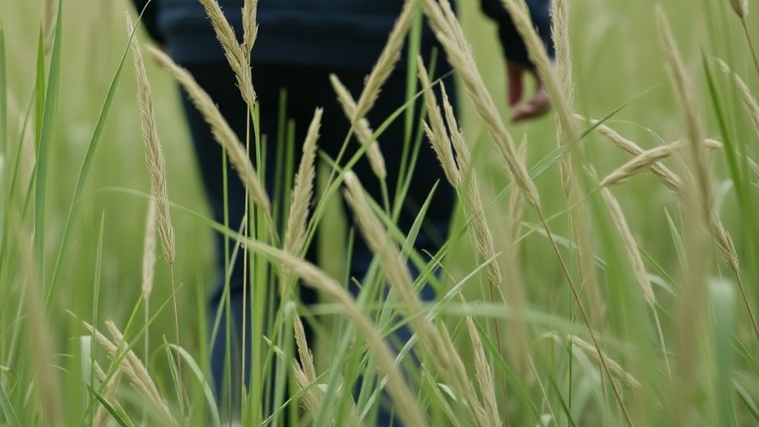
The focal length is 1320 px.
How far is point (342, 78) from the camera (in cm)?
231.6
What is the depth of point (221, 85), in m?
2.388
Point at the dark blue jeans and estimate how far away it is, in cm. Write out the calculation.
Location: (330, 141)
Edge pixels: (234, 414), (340, 72)
Apparent span = sqrt((340 - 234)**2 + (414 - 72)**2) = 358 px
Actual span ~ 65.0 cm
Distance from the camera = focal length * actual span / apparent span = 1320 * 65.0 / 358 = 239.7 cm
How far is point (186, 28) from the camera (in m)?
2.313
